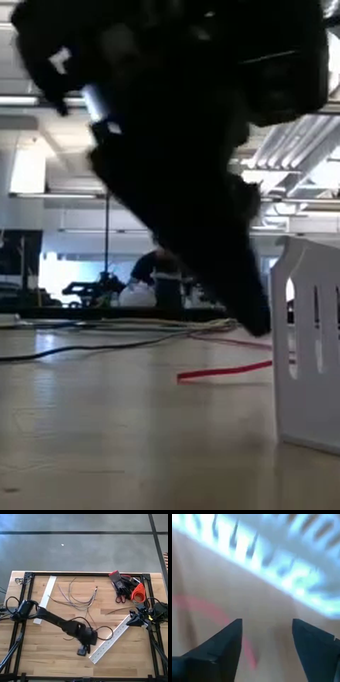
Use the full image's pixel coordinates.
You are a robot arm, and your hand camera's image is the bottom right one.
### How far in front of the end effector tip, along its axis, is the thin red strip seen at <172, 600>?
1.5 cm

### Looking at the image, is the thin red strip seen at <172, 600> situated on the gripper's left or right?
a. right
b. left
b

